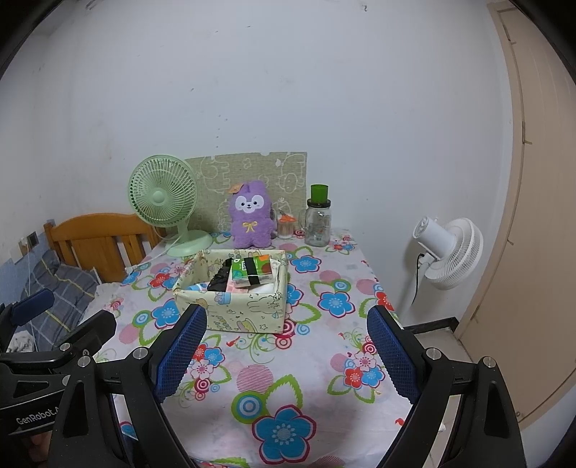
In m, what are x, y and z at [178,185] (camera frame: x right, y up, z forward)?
(-0.287, 0.163, 0.523)

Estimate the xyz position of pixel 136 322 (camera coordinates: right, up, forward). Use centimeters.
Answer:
(-33.4, -16.7, 39.1)

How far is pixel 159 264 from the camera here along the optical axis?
605mm

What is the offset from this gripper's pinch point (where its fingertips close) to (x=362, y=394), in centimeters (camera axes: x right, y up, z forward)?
(11.4, -18.6, 13.8)

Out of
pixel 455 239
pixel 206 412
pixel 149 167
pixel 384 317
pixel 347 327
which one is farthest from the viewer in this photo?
pixel 455 239

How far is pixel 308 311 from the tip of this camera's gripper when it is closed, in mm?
329

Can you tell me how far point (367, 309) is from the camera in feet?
1.433

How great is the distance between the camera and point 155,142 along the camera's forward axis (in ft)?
2.111

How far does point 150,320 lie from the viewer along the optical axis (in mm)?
403

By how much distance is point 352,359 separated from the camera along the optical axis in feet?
1.080

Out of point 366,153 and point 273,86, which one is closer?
point 273,86

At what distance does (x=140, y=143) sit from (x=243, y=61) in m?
0.476

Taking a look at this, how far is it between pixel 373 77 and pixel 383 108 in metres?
0.123

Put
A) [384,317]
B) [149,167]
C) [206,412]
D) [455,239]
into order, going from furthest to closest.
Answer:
[455,239] → [149,167] → [206,412] → [384,317]

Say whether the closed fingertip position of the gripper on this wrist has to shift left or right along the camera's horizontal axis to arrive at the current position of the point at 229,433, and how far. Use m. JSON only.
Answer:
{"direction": "left", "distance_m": 0.079}

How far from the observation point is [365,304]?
1.486 feet

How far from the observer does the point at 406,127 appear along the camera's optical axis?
63.6cm

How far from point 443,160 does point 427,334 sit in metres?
1.067

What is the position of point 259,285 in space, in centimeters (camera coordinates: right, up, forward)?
(-4.8, -7.0, 39.5)

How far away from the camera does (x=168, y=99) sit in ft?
1.884

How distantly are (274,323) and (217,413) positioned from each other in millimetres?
185

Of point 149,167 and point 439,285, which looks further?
point 439,285

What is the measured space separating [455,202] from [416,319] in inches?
28.26

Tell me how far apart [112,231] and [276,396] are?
0.945 meters

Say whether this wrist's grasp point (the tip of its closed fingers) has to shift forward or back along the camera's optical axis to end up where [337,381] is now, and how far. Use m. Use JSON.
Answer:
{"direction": "forward", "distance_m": 0.164}

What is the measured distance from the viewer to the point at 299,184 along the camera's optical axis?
2.440 ft

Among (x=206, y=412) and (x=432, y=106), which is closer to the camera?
(x=206, y=412)
